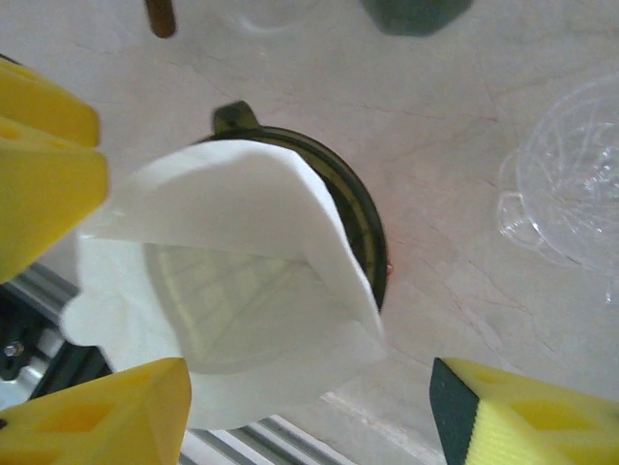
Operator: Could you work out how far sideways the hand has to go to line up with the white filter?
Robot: That's 3.9 cm to the left.
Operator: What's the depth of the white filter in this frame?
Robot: That's 16.4 cm.
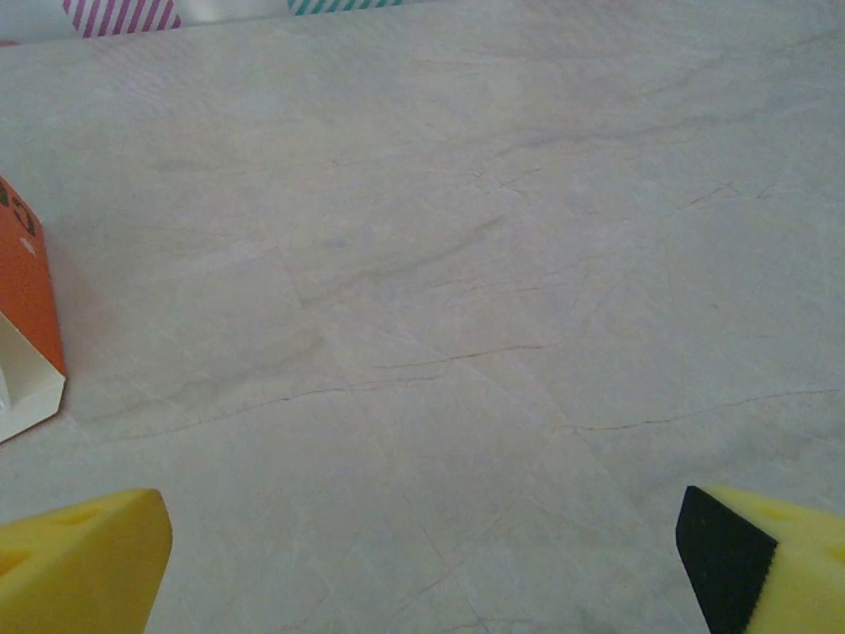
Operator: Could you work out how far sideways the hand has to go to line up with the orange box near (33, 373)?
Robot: That's 14.4 cm to the left.
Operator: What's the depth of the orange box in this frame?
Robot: That's 19.0 cm.
